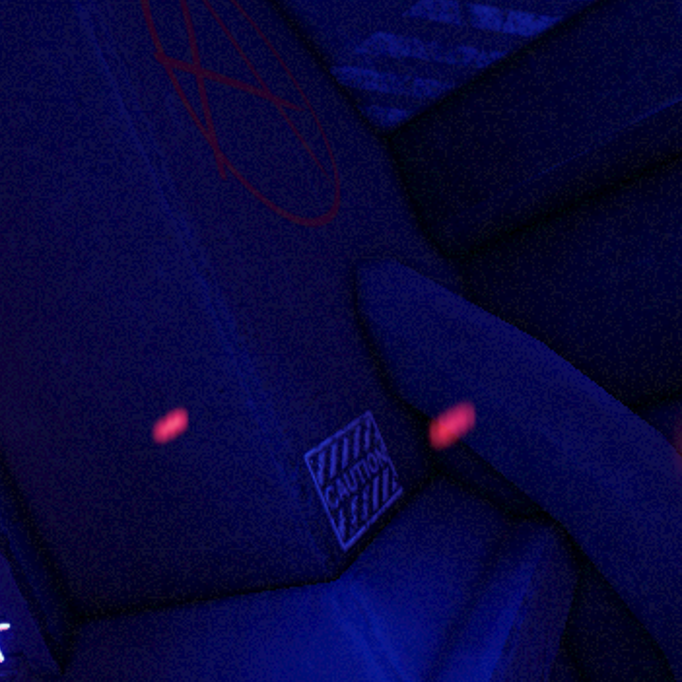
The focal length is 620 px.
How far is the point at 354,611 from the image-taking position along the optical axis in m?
3.10

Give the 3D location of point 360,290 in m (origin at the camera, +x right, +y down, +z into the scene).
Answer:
(0.12, -0.33, 4.58)

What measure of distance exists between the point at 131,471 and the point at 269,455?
3.66 ft

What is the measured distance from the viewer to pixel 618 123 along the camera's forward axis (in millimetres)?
5265

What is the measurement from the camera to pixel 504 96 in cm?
559

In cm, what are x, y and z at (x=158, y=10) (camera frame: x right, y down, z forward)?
(-105, -183, 373)

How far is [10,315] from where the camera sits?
158 inches

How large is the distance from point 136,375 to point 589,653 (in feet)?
12.4

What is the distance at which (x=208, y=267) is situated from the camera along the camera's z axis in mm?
3287

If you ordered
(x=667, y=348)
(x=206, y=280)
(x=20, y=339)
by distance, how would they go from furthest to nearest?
1. (x=667, y=348)
2. (x=20, y=339)
3. (x=206, y=280)

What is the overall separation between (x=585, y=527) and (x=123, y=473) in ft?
9.91

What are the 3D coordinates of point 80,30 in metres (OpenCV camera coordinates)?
(-1.33, -1.54, 3.28)

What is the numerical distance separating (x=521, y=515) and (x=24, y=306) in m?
3.71

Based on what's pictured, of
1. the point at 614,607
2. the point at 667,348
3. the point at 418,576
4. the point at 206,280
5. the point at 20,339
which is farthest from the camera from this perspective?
the point at 667,348

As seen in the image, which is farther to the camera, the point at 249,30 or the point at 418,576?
the point at 249,30

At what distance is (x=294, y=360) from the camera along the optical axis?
11.9 feet

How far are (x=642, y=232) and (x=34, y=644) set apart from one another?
5.98 metres

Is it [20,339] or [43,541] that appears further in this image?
[43,541]

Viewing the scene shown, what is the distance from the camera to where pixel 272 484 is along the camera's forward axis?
3.31 m

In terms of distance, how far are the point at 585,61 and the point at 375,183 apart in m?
1.79

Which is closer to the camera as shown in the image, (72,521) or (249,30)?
(72,521)

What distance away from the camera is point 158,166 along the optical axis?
3.26m

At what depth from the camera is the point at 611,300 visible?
587 cm
